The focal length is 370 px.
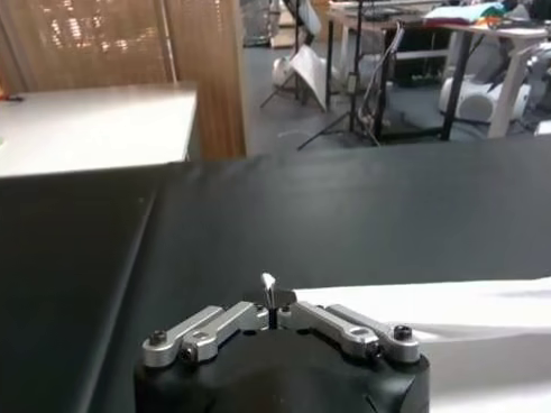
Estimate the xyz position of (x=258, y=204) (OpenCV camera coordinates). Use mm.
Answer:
(-24, -2, 501)

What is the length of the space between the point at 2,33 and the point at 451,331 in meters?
1.388

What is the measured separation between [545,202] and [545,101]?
2.982m

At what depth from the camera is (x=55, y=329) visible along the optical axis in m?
0.330

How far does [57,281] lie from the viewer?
0.385m

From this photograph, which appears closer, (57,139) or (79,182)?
(79,182)

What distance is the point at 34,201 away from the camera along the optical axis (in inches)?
20.72

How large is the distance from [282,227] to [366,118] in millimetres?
2225

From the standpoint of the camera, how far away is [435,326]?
0.318m

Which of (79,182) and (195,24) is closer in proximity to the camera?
(79,182)

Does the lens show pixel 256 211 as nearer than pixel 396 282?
No

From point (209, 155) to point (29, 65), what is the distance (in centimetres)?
63.6

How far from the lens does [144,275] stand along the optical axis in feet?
1.282

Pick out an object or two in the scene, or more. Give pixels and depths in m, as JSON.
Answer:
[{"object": "shirt", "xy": [479, 309], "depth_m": 0.334}]

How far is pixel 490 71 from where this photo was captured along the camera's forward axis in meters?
2.866

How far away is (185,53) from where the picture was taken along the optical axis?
3.746 feet

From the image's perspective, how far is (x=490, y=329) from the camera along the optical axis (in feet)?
1.028

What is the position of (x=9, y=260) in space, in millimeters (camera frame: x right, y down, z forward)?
(-315, 64, 415)
